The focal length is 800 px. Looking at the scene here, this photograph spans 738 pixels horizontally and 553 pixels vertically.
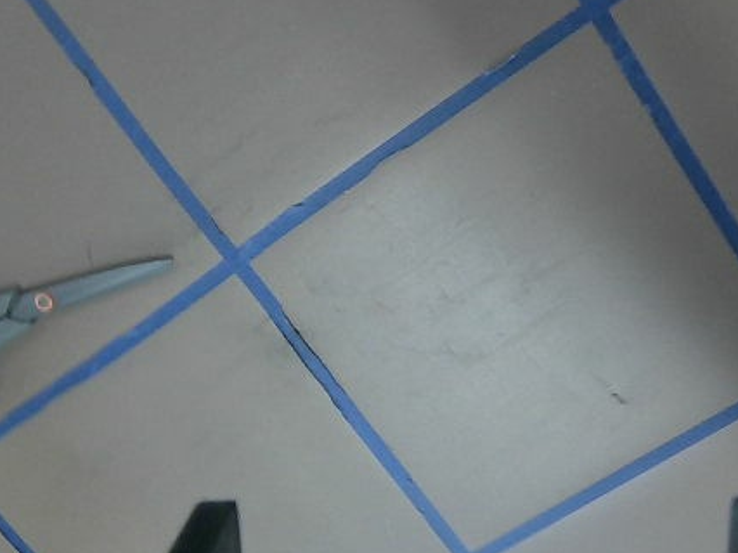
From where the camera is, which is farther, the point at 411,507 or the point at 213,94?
the point at 411,507

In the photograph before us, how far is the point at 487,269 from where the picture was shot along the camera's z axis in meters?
0.452

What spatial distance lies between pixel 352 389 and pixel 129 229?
16.1 centimetres

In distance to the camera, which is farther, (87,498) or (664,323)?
(87,498)

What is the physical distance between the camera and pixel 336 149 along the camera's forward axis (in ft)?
1.473

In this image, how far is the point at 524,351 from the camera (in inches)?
18.10

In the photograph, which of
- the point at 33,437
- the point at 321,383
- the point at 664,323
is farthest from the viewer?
the point at 33,437

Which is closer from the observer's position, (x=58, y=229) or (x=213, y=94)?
(x=213, y=94)

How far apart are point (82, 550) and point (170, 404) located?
0.119 meters

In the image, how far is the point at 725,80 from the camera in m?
0.412

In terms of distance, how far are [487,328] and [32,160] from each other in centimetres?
28.2

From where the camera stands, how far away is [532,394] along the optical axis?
46.5 centimetres

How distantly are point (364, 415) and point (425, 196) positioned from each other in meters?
0.137

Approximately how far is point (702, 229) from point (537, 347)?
0.112 meters

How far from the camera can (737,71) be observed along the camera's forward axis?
410 millimetres

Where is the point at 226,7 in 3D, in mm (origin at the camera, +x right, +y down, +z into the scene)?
(-77, -146, 442)

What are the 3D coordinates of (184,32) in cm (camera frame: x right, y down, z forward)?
(-10.1, -13.4, 44.9)

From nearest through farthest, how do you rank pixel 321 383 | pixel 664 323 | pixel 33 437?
pixel 664 323 → pixel 321 383 → pixel 33 437

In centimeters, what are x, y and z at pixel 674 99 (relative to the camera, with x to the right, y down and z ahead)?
(16.3, -9.4, 41.8)

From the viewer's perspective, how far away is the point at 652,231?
1.425 feet

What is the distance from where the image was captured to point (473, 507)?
485 millimetres

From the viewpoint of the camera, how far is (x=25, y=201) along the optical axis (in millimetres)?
485

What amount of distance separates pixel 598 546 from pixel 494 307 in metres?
0.164
